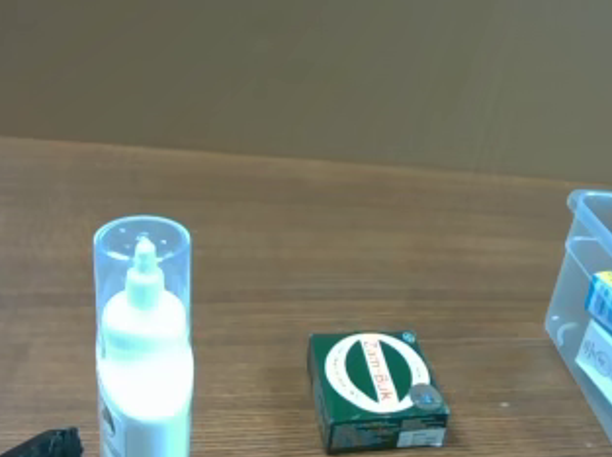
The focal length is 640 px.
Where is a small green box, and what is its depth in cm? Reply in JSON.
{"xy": [382, 409], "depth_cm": 31.4}
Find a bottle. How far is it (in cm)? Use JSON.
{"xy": [143, 247], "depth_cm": 20.1}
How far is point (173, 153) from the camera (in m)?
0.577
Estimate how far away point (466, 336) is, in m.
0.412
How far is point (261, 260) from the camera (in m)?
0.452
